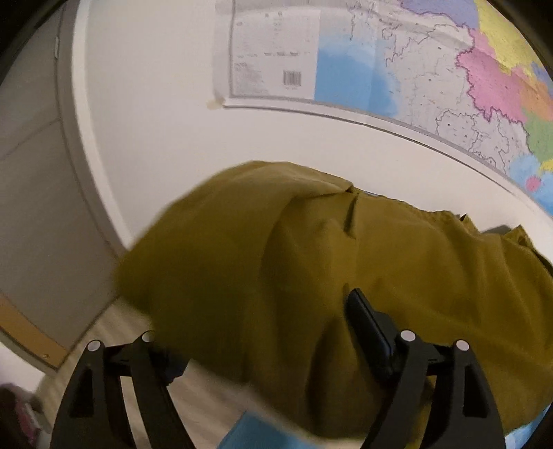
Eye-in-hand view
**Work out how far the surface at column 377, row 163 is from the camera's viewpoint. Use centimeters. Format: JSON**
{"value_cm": 26.0}

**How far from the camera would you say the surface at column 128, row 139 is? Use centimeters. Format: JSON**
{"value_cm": 48.3}

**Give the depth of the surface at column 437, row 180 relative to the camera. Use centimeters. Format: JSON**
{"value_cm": 22.6}

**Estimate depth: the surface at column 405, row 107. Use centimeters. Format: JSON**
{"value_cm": 20.5}

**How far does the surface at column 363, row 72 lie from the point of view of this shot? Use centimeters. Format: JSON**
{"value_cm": 20.3}

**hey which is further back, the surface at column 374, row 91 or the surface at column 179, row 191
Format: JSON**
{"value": "surface at column 179, row 191"}

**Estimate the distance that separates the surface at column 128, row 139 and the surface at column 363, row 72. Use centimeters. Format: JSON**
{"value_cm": 64.1}

